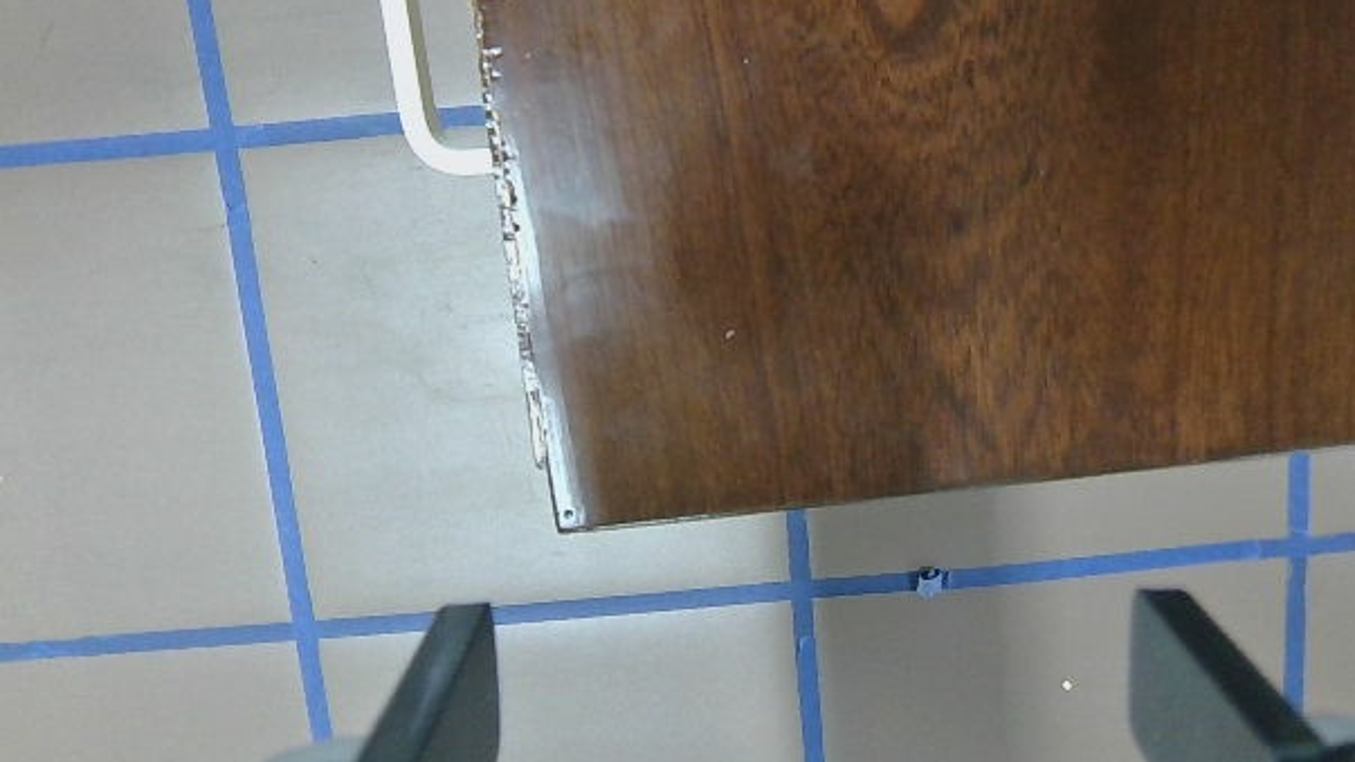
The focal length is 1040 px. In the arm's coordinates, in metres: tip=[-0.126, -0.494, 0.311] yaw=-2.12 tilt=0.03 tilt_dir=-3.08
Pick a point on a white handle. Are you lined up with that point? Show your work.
White handle: at (446, 158)
Where the gripper would land: (769, 412)
Offset right in the picture: about -0.093 m
Offset up in the picture: about 0.065 m
Picture right, in the arm's axes = (cos(yaw), sin(yaw)) = (cos(-2.12), sin(-2.12)) = (-0.522, -0.853)
Picture up, in the arm's axes = (-sin(yaw), cos(yaw)) = (0.853, -0.522)
Move = offset right * picture right + offset up * picture up = -0.093 * (-0.522, -0.853) + 0.065 * (0.853, -0.522) = (0.104, 0.045) m
New position = tip + move = (-0.126, -0.494) + (0.104, 0.045) = (-0.022, -0.449) m
Distance to move = sqrt(0.104^2 + 0.045^2) = 0.113 m
Lined up (within 0.02 m)? 0.113 >= 0.02, so no
